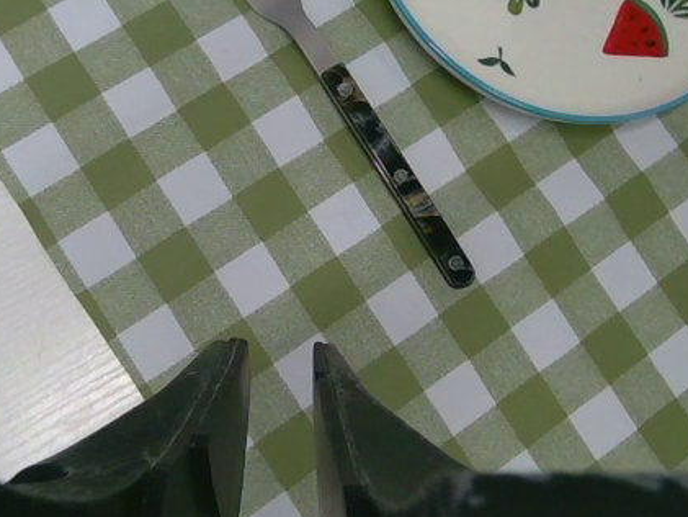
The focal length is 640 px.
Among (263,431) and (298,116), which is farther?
(298,116)

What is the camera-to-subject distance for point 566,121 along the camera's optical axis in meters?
0.299

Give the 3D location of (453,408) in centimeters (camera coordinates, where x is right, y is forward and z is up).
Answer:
(4.9, 28.9, -6.7)

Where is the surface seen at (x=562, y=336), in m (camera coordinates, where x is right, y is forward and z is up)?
(0.101, 0.302, -0.036)

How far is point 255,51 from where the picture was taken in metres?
0.298

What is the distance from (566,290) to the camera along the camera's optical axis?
12.05 inches

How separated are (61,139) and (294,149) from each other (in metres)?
0.104

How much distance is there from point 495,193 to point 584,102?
0.058 metres

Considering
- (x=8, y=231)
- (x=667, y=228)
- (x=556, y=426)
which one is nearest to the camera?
(x=8, y=231)

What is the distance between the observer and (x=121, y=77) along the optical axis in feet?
0.937

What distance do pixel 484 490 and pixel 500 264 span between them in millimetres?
277

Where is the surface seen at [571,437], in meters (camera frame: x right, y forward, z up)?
(0.103, 0.295, -0.082)

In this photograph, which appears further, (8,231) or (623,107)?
(623,107)

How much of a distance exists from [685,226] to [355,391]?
0.889 ft

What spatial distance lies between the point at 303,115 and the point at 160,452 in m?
0.235

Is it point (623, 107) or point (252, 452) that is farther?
point (623, 107)

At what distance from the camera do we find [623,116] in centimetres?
30.2

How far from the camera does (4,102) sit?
0.902 ft

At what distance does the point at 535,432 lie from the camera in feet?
0.961

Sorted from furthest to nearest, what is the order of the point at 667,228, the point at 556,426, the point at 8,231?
the point at 667,228 > the point at 556,426 > the point at 8,231

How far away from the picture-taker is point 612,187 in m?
0.318

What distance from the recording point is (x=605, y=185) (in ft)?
1.040

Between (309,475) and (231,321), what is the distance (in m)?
0.075
